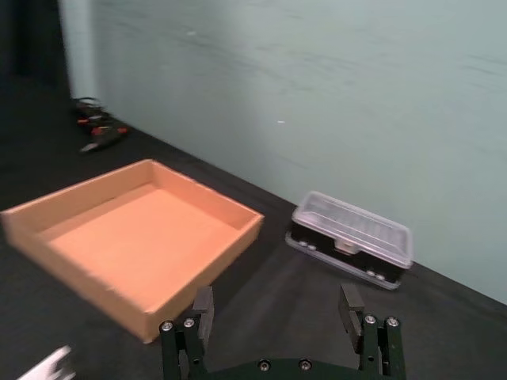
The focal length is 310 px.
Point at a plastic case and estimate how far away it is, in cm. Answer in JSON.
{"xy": [356, 241], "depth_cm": 39.9}
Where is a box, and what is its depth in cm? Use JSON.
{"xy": [138, 235], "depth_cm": 38.3}
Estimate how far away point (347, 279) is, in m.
0.404
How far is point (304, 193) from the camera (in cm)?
82.8
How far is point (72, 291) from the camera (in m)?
0.298
